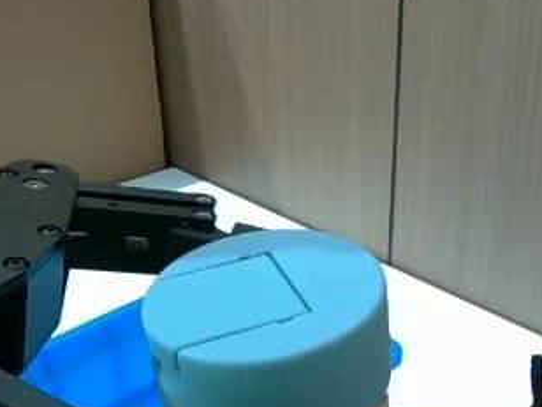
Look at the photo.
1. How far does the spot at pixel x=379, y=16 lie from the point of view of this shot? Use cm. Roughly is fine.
61 cm
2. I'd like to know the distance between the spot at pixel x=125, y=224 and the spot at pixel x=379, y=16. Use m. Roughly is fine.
0.48 m
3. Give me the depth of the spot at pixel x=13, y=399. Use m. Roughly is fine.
0.10 m
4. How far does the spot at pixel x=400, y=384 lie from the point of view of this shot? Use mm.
519 mm
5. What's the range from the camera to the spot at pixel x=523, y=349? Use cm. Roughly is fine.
55 cm
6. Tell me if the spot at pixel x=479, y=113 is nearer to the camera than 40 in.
Yes
